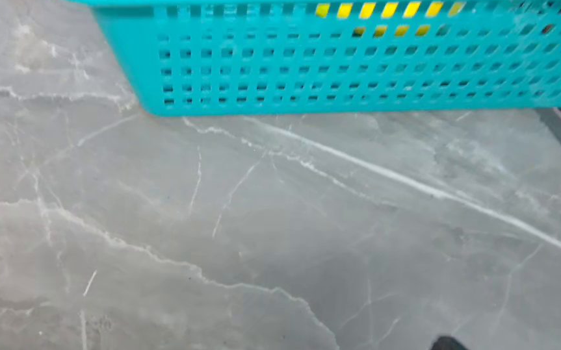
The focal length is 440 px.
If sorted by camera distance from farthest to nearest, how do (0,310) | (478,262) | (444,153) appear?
(444,153) > (478,262) > (0,310)

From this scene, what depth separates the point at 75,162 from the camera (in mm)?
239

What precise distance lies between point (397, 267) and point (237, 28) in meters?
0.133

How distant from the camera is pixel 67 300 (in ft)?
0.643

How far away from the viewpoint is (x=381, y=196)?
0.838ft

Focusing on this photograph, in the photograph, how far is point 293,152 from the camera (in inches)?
10.43

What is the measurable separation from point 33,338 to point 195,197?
97 millimetres

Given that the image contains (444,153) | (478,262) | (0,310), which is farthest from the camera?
(444,153)

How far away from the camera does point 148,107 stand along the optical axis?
252 millimetres

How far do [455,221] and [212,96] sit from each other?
0.143m

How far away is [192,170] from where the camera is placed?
247mm

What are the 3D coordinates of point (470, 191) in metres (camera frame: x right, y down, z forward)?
(0.102, 0.006, 0.266)

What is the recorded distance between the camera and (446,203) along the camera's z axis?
258 millimetres

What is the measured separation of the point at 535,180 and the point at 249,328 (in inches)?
7.17

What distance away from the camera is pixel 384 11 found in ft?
0.691

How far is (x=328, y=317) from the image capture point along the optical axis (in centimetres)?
21.3

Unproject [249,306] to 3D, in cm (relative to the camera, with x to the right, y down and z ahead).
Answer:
(-1.6, 5.5, 20.9)

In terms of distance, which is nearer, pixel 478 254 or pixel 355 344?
pixel 355 344

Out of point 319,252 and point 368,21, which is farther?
point 319,252

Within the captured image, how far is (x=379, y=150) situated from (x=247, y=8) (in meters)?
0.123

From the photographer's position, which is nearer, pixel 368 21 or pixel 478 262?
pixel 368 21

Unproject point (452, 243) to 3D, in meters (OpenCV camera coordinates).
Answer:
(0.083, 0.030, 0.245)

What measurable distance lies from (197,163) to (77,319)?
97 millimetres
